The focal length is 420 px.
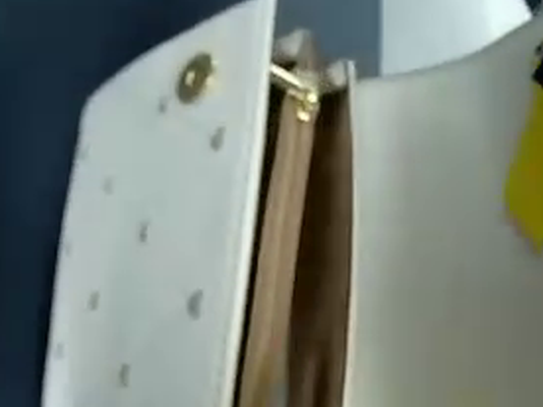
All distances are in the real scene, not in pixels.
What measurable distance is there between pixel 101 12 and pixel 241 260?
0.21 meters

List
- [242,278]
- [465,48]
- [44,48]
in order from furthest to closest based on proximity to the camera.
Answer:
1. [465,48]
2. [44,48]
3. [242,278]

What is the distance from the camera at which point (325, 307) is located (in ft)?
0.43

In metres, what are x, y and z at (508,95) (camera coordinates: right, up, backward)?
(0.075, 0.038, -0.116)

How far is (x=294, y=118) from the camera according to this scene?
0.13 meters

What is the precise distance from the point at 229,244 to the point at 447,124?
86 mm

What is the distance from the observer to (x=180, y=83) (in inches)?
5.81

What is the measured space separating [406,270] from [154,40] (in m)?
0.22

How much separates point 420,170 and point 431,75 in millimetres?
37

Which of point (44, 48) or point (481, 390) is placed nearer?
point (481, 390)

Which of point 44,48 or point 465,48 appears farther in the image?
point 465,48

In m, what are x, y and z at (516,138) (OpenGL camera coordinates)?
(0.075, 0.023, -0.113)

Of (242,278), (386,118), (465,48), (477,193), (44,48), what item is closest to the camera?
(242,278)

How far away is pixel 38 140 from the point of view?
198 mm

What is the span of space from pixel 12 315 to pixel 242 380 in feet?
0.48

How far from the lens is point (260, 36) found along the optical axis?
12.7 cm

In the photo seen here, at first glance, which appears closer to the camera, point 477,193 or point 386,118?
point 477,193

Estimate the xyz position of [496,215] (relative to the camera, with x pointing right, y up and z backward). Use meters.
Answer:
(0.069, -0.001, -0.116)

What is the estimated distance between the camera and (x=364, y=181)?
15.3 cm

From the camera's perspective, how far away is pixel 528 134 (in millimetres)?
96

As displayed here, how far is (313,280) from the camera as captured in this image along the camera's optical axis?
13.5cm

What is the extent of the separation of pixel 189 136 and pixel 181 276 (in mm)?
46

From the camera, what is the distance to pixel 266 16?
0.13 meters
